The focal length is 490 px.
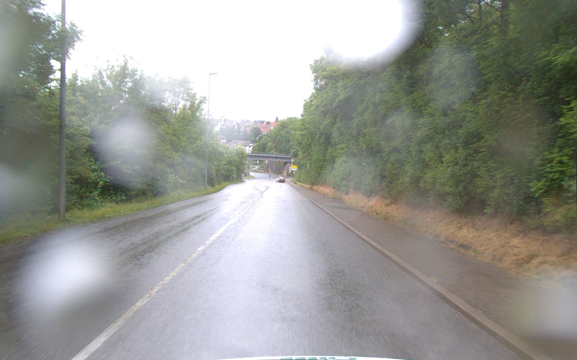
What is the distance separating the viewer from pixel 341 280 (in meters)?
7.34

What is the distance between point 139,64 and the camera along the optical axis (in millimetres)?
25543

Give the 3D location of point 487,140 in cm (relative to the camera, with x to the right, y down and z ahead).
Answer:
(504, -91, 1259)

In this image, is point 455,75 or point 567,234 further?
point 455,75

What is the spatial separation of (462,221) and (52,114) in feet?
43.0

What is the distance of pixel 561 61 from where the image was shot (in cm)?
891

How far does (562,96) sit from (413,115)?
1002 centimetres

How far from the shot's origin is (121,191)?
23111 mm

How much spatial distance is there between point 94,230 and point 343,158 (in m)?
27.1

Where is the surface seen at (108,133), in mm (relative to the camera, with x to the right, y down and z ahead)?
(-8052, -1821, 21099)

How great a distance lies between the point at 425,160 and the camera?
58.8 feet

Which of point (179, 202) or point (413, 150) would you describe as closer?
point (413, 150)

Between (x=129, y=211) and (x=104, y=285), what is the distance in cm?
1245

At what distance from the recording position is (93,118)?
69.6 feet

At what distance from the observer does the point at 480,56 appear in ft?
40.9

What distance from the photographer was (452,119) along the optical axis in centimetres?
1456

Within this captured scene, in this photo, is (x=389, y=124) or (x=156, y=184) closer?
(x=389, y=124)

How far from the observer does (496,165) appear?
40.0ft

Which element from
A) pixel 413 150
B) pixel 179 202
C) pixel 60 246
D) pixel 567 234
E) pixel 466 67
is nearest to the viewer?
pixel 567 234

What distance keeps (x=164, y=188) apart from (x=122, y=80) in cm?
901

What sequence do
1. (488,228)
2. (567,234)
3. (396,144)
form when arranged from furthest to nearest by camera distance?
1. (396,144)
2. (488,228)
3. (567,234)

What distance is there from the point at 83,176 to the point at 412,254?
1467 cm

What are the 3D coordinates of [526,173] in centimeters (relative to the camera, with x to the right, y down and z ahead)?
(506, -6, 1051)
